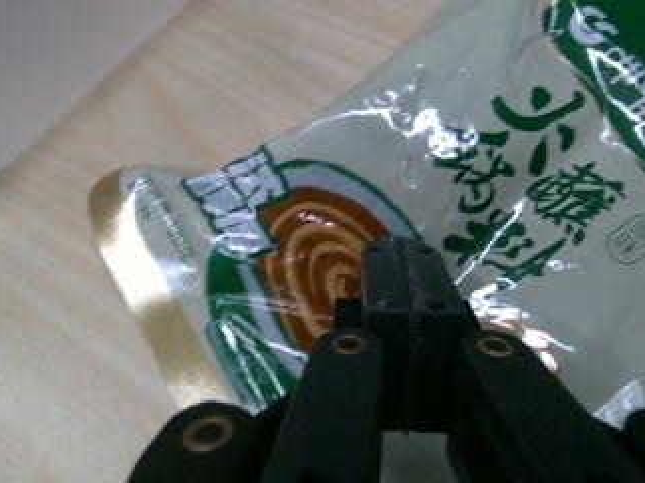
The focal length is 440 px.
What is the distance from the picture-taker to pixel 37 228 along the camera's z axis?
12.9 cm

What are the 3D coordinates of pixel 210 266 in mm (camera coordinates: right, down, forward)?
(-26, 6, 105)

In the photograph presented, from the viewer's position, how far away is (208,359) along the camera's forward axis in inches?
4.09

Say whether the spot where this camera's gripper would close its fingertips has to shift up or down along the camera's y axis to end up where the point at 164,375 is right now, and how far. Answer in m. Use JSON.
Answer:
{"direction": "down", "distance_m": 0.026}

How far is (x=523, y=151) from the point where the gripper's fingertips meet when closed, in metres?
0.051

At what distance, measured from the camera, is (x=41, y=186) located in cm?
13.4

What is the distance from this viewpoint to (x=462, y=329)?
0.071 meters

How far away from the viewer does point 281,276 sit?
10.1cm

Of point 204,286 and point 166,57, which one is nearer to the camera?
point 204,286

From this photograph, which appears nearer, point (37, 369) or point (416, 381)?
point (416, 381)

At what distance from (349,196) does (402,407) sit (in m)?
0.051

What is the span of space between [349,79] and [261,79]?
0.094 ft

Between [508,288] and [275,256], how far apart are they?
5.8 cm

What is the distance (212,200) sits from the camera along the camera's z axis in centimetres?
10.7

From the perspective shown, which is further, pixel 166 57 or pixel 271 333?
pixel 166 57

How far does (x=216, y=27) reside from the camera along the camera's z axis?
6.00 inches

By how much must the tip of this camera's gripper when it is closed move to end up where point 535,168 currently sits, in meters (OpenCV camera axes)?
(0.042, -0.027, 0.006)

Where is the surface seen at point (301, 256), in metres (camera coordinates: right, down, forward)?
(-0.005, 0.003, 0.102)

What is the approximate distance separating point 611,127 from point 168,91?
136 millimetres

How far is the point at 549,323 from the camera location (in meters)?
0.104

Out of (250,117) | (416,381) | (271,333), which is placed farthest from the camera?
(250,117)

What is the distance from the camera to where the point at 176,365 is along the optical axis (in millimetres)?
107

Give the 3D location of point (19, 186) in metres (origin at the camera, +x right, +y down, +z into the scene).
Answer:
(-0.089, -0.016, 0.135)

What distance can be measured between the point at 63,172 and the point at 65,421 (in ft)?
0.233

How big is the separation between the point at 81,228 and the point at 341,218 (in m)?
0.077

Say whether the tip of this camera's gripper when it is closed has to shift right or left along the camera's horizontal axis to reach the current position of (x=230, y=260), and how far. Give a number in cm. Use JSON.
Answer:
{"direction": "left", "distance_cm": 3.8}

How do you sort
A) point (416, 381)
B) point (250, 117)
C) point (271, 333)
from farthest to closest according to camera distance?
point (250, 117) > point (271, 333) > point (416, 381)
